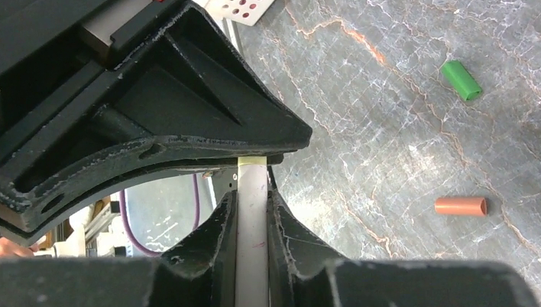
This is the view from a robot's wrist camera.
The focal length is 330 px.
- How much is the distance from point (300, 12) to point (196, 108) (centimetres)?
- 29.1 cm
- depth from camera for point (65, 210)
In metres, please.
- 0.102 m
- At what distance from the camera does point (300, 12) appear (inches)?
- 14.8 in
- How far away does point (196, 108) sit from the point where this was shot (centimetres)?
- 12.9 cm
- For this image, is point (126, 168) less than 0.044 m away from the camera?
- no
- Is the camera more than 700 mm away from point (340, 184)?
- no
